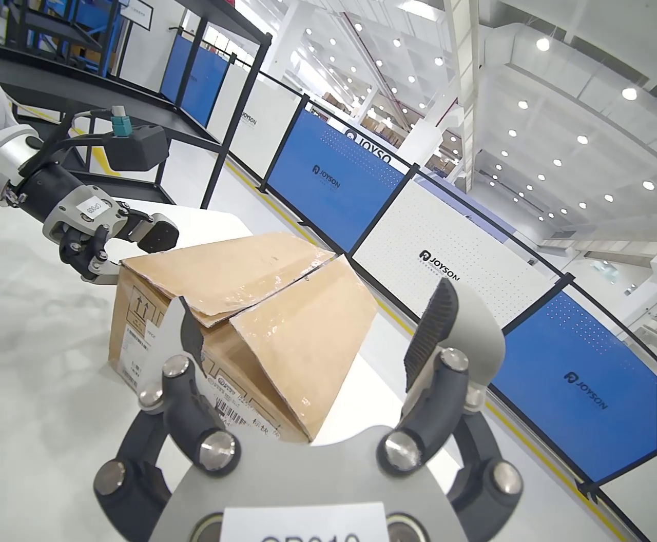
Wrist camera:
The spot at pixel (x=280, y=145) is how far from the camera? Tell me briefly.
Around 2.94 metres.
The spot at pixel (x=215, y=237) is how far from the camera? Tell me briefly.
About 0.64 metres.
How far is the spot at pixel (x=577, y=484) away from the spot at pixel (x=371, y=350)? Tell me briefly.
Straight line: 2.06 metres.
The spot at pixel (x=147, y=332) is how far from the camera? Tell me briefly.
Looks like 0.25 metres.
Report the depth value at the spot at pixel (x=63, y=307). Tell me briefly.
Estimated at 0.32 metres.
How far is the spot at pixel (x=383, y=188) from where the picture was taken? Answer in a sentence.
It's roughly 2.46 metres from the lens.
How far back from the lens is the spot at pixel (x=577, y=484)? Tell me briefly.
1.75 metres.
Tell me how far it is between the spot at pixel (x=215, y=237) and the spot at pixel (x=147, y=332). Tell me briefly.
Somewhere around 0.43 metres.
